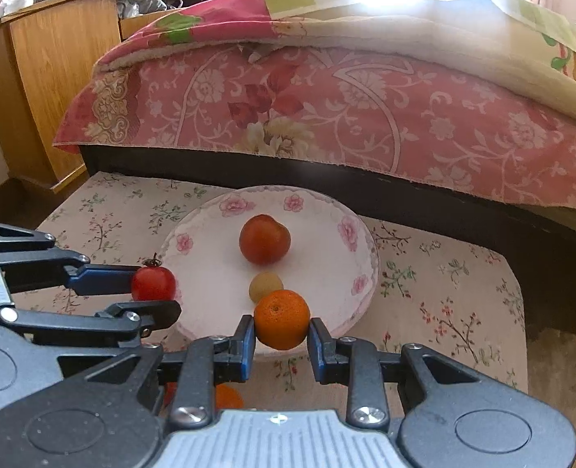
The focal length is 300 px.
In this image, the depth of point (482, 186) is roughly 9.6 inches.
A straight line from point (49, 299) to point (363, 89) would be 14.8 inches long.
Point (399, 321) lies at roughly 9.0 inches from the camera.
